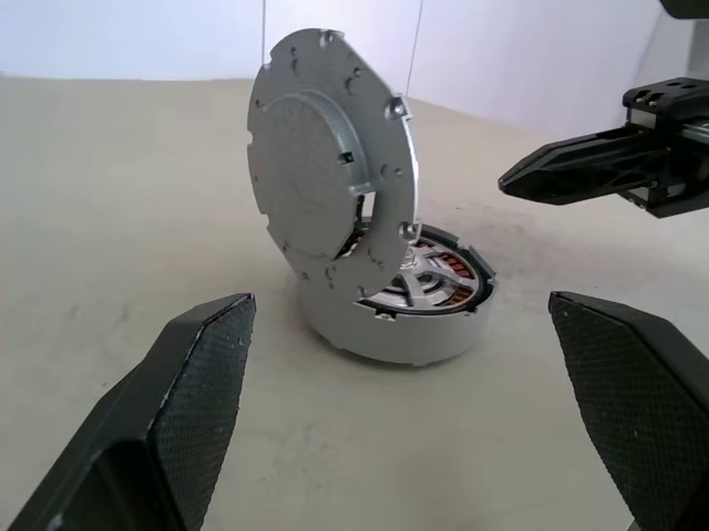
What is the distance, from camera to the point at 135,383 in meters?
0.062

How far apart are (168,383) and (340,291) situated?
105 mm

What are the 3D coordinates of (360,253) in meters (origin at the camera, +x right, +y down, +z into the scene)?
(0.002, -0.005, 0.148)

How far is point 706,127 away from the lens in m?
0.192

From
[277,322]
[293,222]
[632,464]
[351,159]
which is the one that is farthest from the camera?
[277,322]

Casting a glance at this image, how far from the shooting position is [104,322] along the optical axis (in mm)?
193

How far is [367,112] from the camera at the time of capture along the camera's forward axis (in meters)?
0.127

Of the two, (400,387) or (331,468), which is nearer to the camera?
(331,468)

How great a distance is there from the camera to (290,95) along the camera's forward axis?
0.462 feet

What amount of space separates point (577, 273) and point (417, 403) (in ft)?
0.582

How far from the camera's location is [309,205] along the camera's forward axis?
5.97 inches

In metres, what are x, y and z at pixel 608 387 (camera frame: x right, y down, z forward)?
(0.046, 0.022, 0.078)

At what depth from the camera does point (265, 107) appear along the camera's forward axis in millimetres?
158

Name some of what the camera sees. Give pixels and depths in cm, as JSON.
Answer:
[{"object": "lid", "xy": [327, 194], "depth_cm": 14.1}]

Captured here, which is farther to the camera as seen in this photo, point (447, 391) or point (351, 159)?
point (447, 391)

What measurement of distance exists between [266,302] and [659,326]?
0.176 meters

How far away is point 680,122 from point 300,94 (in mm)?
172

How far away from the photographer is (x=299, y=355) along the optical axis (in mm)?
191
